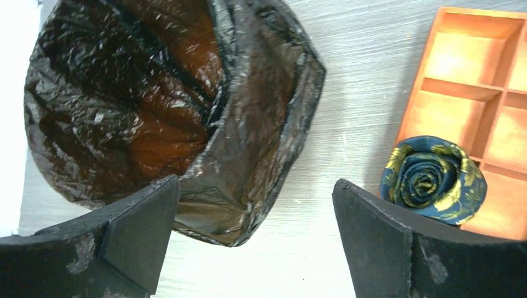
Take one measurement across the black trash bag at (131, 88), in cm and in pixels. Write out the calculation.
Physical size ≈ 27.9 cm
Endpoints: (30, 59), (304, 139)
Size in the image = √((304 − 30)² + (139 − 59)²) = 285 px
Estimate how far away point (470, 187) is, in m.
0.263
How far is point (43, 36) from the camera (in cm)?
26.5
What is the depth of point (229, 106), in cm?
18.2
